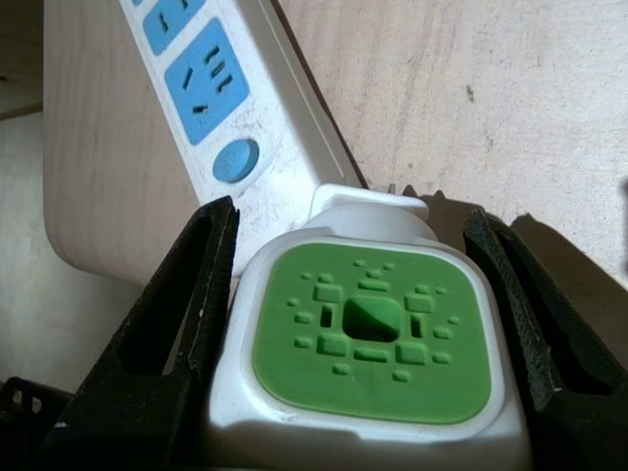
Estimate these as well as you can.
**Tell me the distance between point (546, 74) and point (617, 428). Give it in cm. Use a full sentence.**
In the real scene, point (546, 74) and point (617, 428) are separated by 11.1 centimetres, point to point.

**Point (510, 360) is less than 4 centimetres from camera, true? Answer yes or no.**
No

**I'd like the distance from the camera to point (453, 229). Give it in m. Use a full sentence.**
In camera coordinates, point (453, 229) has a depth of 0.167 metres.

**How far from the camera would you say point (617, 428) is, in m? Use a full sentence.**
Point (617, 428) is at a depth of 0.069 metres.

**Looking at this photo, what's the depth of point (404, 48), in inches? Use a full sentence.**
From the lens, point (404, 48) is about 6.9 inches away.

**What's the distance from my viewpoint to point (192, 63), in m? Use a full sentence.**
From where the picture was taken, point (192, 63) is about 0.201 metres away.

